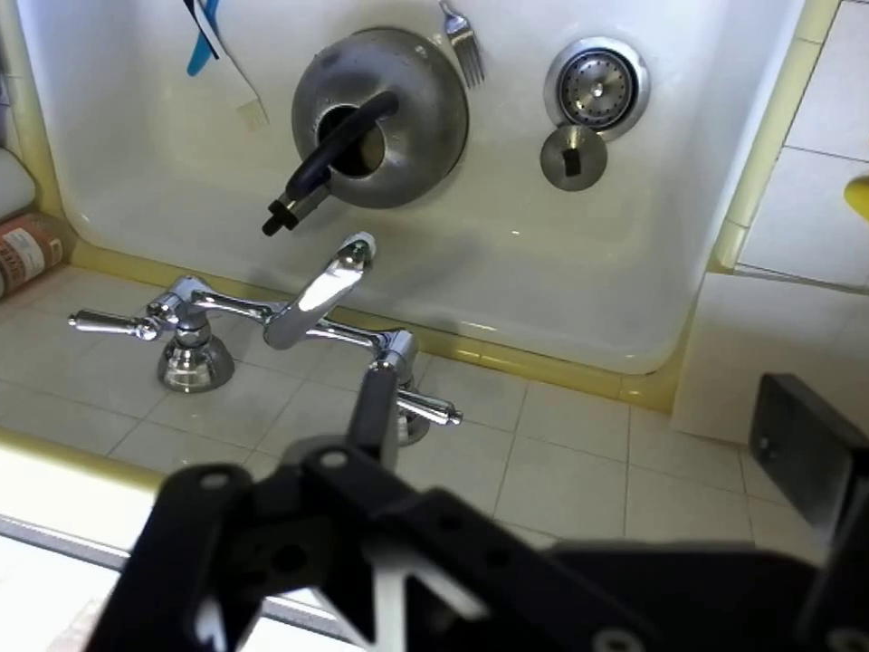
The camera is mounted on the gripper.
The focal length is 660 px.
1. Could you tell me the width of the drain strainer at [598, 73]? Report lengths in cm. Tell me briefly.
Around 10.9 centimetres across.
